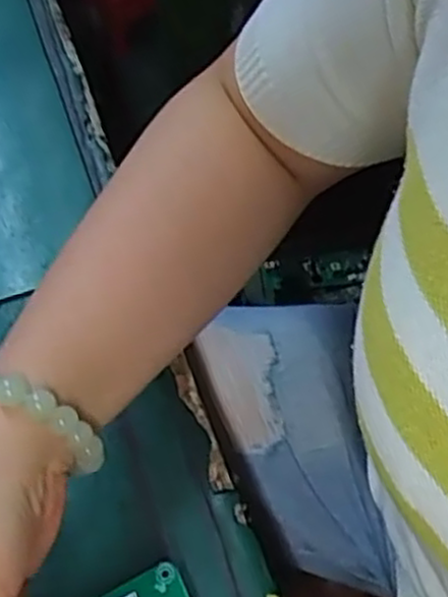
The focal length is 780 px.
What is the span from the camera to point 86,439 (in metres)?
0.321

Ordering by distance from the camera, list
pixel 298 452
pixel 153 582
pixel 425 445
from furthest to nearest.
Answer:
pixel 298 452 > pixel 153 582 > pixel 425 445

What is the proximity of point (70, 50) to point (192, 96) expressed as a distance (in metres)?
0.225

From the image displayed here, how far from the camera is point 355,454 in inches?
20.29

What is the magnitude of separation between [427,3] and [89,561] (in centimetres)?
28.4

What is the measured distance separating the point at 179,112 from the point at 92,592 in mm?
235

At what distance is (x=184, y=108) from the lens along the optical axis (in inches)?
15.44

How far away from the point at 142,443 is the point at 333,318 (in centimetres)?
21.3

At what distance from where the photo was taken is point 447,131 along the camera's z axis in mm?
231

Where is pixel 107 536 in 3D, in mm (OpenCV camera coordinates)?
(-55, 113, 379)

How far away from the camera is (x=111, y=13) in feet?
4.689

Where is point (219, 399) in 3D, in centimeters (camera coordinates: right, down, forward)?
(-0.3, 6.6, 52.1)

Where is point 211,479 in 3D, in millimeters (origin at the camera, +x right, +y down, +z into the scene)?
(-6, 91, 399)

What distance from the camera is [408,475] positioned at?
25.0cm

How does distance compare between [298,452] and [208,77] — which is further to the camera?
[298,452]

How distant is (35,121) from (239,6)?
6.19 inches

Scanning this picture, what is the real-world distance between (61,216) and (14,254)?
0.121 feet

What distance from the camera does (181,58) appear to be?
4.643 feet

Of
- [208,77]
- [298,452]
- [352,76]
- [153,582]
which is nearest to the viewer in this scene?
[352,76]

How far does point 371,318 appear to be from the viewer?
271 mm

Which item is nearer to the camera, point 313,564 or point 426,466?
point 426,466

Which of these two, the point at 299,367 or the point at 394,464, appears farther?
the point at 299,367

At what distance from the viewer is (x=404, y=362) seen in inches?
9.67
